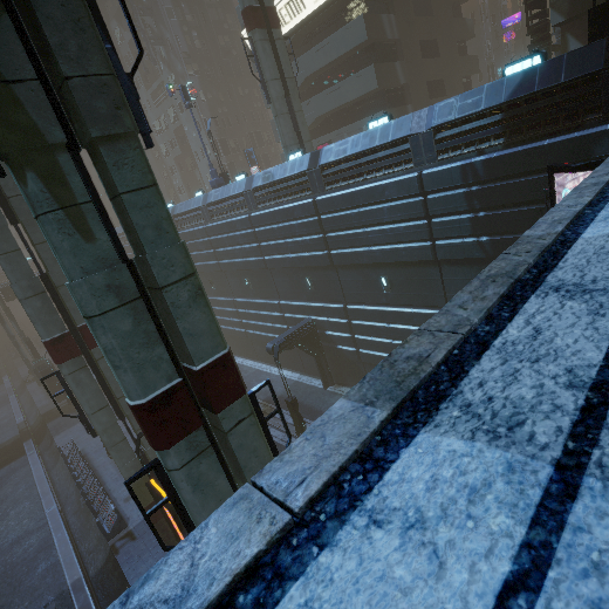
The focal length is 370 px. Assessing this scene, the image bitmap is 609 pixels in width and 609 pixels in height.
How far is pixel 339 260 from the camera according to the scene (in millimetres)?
19624

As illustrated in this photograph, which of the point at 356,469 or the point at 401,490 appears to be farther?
the point at 356,469

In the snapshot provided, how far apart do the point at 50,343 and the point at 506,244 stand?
17747 mm

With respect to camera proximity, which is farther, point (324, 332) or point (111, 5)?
point (111, 5)

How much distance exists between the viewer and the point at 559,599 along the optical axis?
32.3 inches

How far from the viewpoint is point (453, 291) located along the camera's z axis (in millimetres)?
15916

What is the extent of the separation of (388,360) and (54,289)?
16531 millimetres

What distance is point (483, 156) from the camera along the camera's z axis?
41.9 ft

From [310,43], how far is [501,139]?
2384 cm

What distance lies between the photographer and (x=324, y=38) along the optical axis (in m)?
28.9

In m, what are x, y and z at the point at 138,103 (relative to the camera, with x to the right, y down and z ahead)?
(-3.06, -3.71, 6.95)

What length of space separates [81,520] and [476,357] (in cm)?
2643

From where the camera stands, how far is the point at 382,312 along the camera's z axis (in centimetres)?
1904

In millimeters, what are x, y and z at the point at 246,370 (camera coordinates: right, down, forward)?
(-4775, 5480, 30919)

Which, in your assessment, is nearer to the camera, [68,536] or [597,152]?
[597,152]

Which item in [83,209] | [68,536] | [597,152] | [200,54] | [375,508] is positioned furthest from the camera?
[200,54]

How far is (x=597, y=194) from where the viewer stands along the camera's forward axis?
145 inches

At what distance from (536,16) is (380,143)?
42.3 ft

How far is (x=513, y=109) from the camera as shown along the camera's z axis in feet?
39.3

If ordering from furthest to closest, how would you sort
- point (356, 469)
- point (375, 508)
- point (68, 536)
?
point (68, 536) → point (356, 469) → point (375, 508)

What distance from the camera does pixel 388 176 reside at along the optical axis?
630 inches

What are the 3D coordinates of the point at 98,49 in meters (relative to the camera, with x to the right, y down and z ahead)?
(-3.37, -4.18, 6.19)

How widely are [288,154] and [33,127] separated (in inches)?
688
